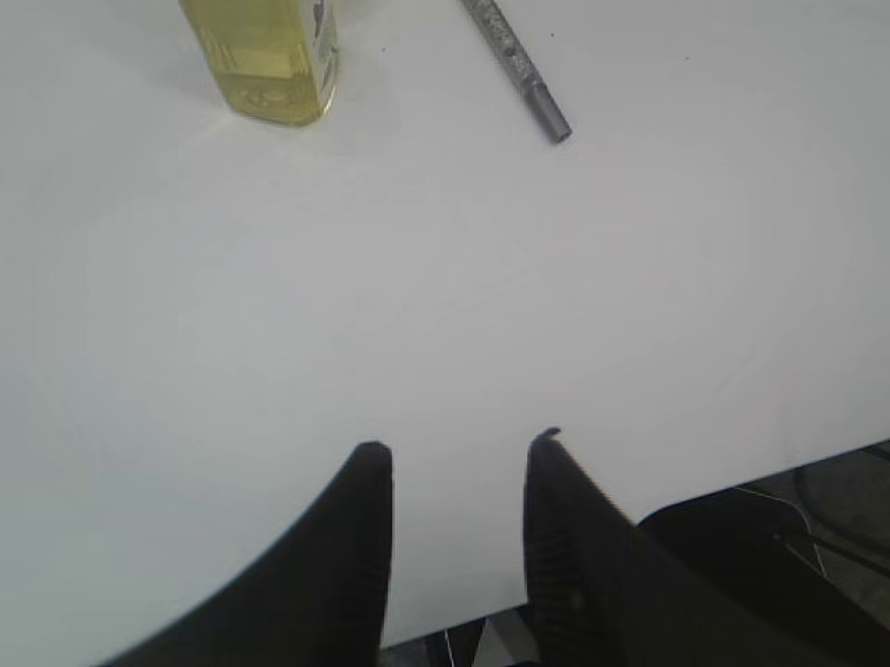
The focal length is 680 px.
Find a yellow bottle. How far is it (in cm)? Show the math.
Position in the image: (270, 49)
Edges: (207, 62), (335, 62)
Span in pixels = 335 - 207 = 128 px
Physical span ≈ 6.6 cm
Distance from the camera = focal length * physical span / span in pixels = 680 * 6.6 / 128 = 35.1 cm
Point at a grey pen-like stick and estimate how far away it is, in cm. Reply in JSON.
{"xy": [558, 124], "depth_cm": 38.7}
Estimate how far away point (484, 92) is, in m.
0.400
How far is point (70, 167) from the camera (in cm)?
36.9
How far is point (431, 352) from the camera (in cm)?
36.2
